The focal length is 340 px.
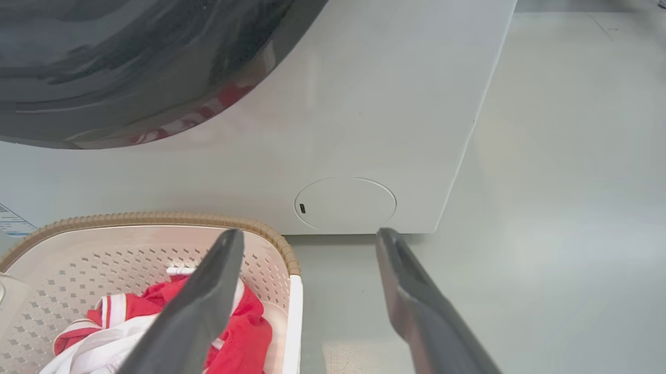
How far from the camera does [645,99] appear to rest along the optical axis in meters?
0.59

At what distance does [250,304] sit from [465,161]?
37.8 cm

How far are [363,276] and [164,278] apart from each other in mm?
235

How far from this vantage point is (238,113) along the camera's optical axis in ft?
0.92

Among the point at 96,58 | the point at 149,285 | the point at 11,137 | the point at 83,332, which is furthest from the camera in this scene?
the point at 149,285

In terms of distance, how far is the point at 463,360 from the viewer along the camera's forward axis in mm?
65

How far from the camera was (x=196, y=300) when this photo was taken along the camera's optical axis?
7.9 centimetres

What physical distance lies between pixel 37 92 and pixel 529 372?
0.48 m

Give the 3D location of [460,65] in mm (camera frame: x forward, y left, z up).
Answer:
(254, -91, 86)

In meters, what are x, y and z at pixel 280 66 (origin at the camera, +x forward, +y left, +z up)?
(0.252, 0.037, 0.085)

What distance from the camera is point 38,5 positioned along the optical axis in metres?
0.21

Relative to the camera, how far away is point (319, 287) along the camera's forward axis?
395 mm

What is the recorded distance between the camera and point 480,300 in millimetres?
372

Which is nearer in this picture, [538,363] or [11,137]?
[11,137]

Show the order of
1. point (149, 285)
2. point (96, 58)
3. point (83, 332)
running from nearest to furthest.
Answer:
point (96, 58)
point (83, 332)
point (149, 285)

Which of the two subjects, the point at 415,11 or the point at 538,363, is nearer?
the point at 415,11

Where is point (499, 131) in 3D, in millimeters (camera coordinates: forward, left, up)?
(563, -269, 88)

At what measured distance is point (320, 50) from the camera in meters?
0.24

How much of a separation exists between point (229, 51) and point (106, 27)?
7.9 cm

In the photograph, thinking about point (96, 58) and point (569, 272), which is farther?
point (569, 272)

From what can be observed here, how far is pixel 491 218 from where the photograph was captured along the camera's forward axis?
0.45 m

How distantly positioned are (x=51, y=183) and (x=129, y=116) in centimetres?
20.1

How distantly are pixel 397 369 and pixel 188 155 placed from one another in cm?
29.7
